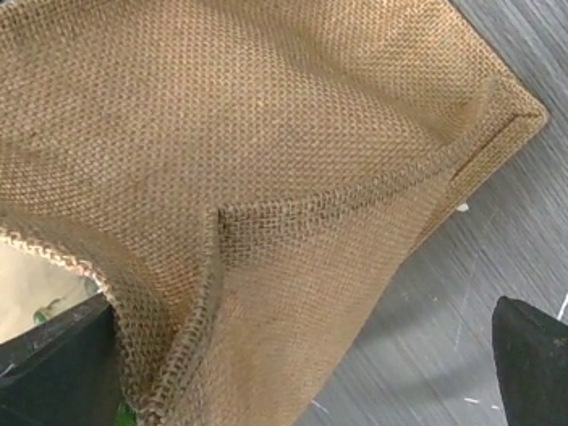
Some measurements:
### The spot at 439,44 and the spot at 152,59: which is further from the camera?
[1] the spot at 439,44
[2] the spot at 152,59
[1] the spot at 439,44

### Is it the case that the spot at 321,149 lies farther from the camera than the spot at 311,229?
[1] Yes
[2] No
[1] Yes

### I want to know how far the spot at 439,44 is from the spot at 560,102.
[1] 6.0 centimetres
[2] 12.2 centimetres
[1] 6.0 centimetres

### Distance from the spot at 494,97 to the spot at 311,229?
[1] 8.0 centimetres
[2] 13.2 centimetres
[2] 13.2 centimetres

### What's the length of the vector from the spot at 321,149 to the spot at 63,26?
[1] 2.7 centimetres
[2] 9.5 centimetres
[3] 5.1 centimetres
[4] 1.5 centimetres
[2] 9.5 centimetres

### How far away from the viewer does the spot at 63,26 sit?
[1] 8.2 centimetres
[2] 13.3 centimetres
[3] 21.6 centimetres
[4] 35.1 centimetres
[3] 21.6 centimetres

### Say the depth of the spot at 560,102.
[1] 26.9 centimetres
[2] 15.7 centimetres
[1] 26.9 centimetres

